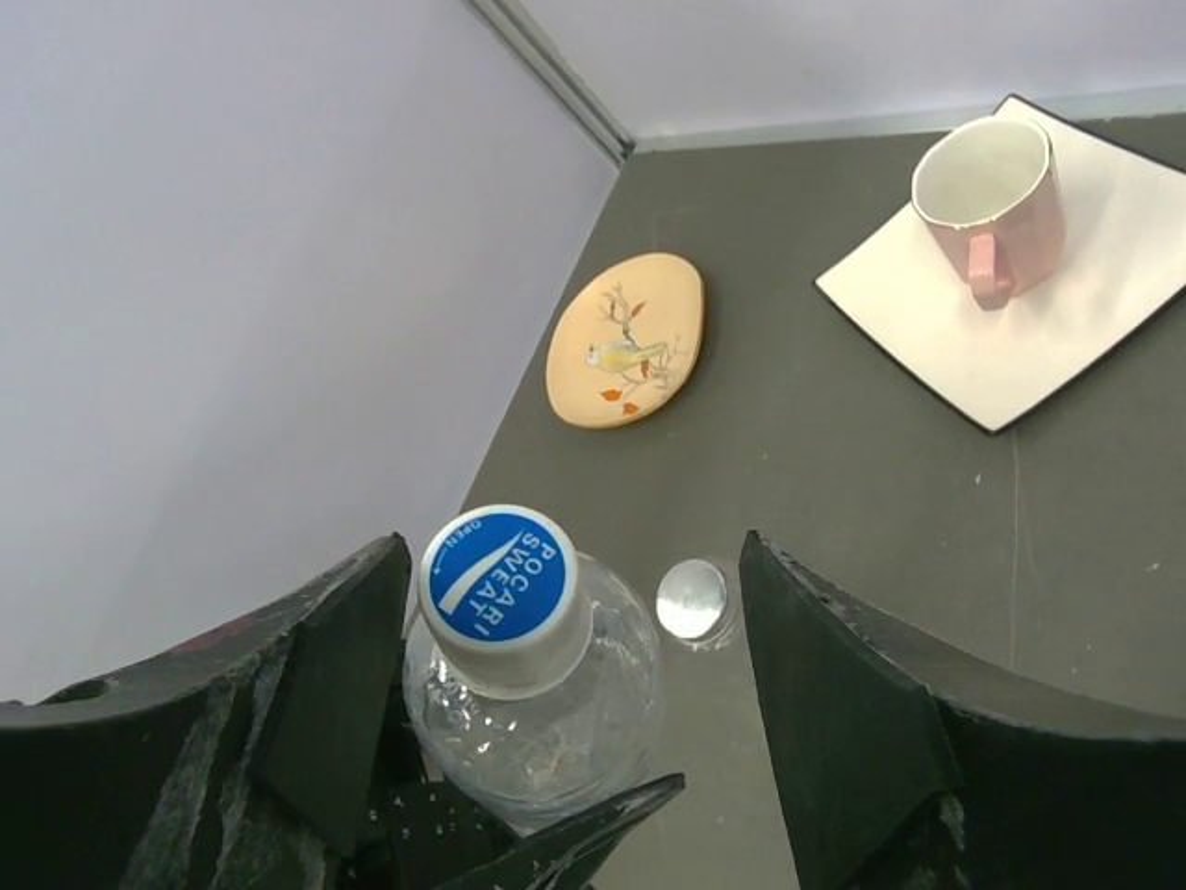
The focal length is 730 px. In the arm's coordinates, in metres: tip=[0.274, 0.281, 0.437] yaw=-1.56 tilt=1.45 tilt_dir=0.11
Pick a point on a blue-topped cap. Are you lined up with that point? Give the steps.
Blue-topped cap: at (495, 577)
Where the gripper would land if lowered straight down: (574, 549)
Gap right in the picture ~ 0.001 m
Gap up in the picture ~ -0.013 m
Picture right, in the arm's axes = (cos(yaw), sin(yaw)) = (cos(-1.56), sin(-1.56)) = (0.011, -1.000)
Picture up, in the arm's axes = (-sin(yaw), cos(yaw)) = (1.000, 0.011)
Move = gap right * picture right + gap up * picture up = 0.001 * (0.011, -1.000) + (-0.013) * (1.000, 0.011) = (-0.013, -0.001) m
Target = tip + move = (0.274, 0.281) + (-0.013, -0.001) = (0.261, 0.280) m
Distance to move = sqrt((-0.013)**2 + (-0.001)**2) = 0.013 m
Lined up (within 0.02 m)? 0.013 < 0.02, so yes
